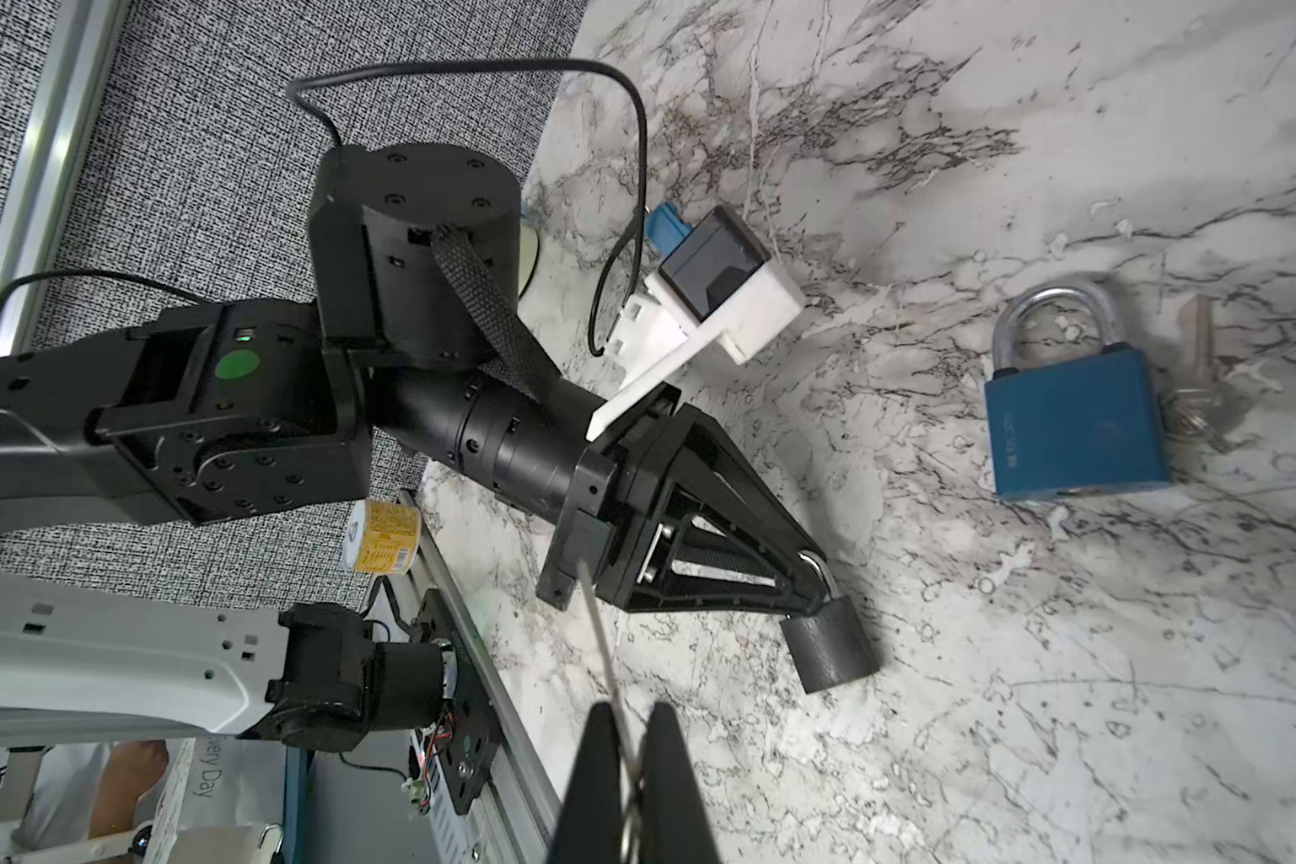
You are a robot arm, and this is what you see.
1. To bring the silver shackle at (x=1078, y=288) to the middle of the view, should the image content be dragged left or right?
Left.
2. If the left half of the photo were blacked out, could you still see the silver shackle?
Yes.
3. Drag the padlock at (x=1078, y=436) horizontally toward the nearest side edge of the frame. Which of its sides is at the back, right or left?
Left.
